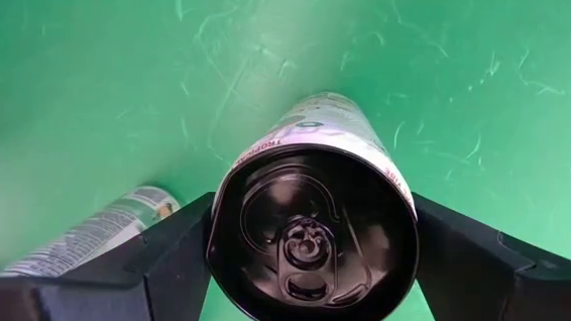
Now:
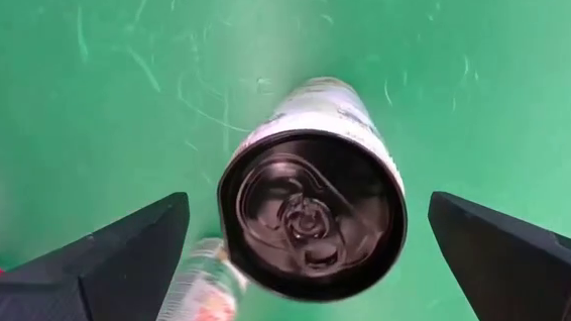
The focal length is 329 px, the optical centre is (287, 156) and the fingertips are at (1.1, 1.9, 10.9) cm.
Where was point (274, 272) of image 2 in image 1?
[246, 284]
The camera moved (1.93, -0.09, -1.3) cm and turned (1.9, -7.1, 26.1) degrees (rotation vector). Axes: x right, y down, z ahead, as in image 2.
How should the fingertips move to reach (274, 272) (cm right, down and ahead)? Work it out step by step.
Match in image 1: (246, 284)
Lens distortion: small
Corrected for the turn = (246, 284) rotated by (-1.9, 7.1, -26.1) degrees = (349, 293)
Shift in x = 349 - 274 = 75 px
Pixels from centre = 349 - 287 = 62 px
Depth = (focal length × move right - pixels from centre × move ahead) / shift = (329 × 1.93 - 62 × (-1.3)) / 75 = (634.97 - (-80.6)) / 75 = 715.57 / 75 = 9.5 cm
Right of the camera = (x - centre x) × depth / focal length = (274 - 287) × 9.5 / 329 = -0.4 cm
Down from the camera = (y - centre y) × depth / focal length = (272 - 156) × 9.5 / 329 = 3.3 cm
Offset = (right, down, depth) - fingertips = (-0.4, 3.3, 9.5) - (1.1, 1.9, 10.9) = (-1.5, 1.4, -1.4) cm
If I closed now, would that point be between the fingertips? yes
